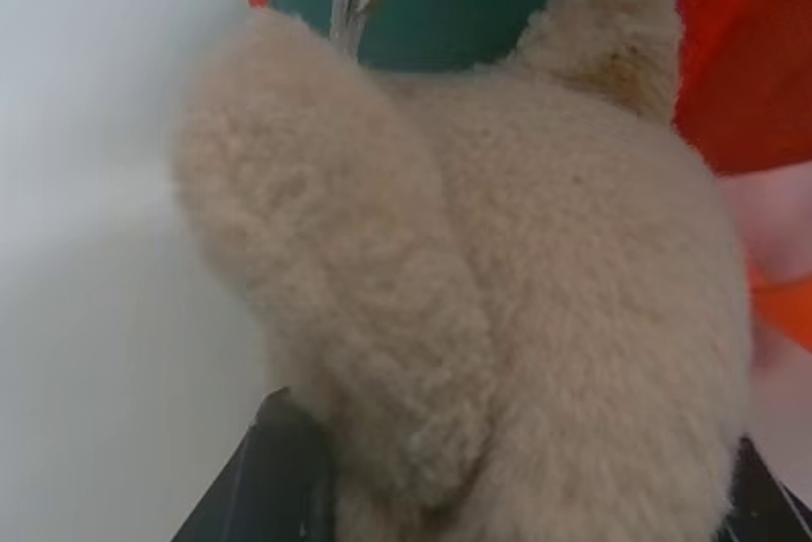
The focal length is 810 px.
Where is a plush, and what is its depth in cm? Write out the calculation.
Location: (487, 261)
Edge pixels: (334, 440), (749, 327)
Size in the image = sqrt((749 - 334)^2 + (440 - 327)^2) = 430 px
Real size ≈ 3.9 cm
Distance from the camera = focal length * real size / size in the image = 810 * 3.9 / 430 = 7.3 cm
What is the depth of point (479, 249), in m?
0.070
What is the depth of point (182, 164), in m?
0.067
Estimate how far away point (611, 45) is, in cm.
8.6
